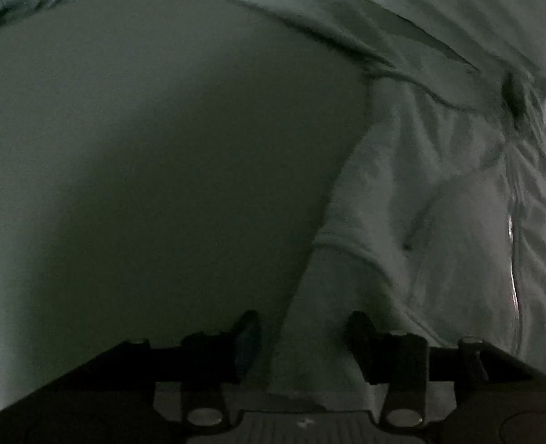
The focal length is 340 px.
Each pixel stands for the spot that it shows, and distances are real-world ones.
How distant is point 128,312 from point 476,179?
29.4cm

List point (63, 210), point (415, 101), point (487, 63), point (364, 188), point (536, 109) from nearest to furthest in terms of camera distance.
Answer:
point (63, 210)
point (364, 188)
point (415, 101)
point (536, 109)
point (487, 63)

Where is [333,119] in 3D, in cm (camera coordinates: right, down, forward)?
(4.9, -8.5, 27.1)

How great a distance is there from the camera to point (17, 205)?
0.528 ft

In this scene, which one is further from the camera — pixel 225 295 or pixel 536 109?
pixel 536 109

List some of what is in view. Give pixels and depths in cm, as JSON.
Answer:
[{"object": "light grey zip hoodie", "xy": [463, 204], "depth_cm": 24.1}]

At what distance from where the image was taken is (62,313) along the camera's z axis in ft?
0.462

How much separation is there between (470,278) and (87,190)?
0.258 m

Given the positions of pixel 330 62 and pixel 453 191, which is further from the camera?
pixel 330 62

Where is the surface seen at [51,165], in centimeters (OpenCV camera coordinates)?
(-14.2, -3.8, 18.1)

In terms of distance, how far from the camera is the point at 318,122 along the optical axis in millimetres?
263

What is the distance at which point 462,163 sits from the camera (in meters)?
0.278

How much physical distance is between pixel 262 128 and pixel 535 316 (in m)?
0.275

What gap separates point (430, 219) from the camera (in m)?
0.228

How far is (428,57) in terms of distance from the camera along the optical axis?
1.229 ft

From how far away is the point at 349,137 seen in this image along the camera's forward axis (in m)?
0.265

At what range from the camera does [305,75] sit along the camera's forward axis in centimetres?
29.5
